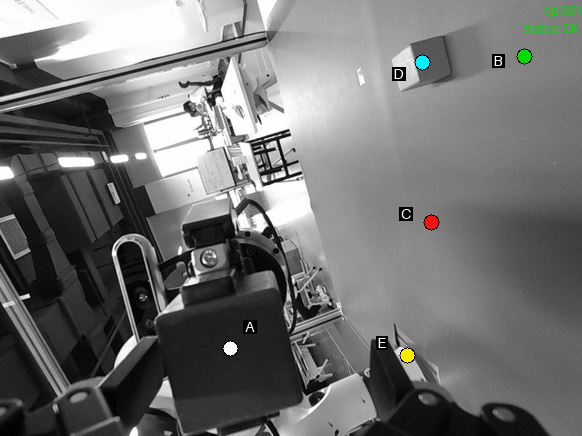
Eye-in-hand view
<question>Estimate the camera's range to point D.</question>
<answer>43.9 centimetres</answer>
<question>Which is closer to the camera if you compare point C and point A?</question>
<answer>point A</answer>
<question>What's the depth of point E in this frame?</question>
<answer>89.8 centimetres</answer>
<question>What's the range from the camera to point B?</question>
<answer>34.8 centimetres</answer>
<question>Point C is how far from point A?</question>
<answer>53.5 centimetres</answer>
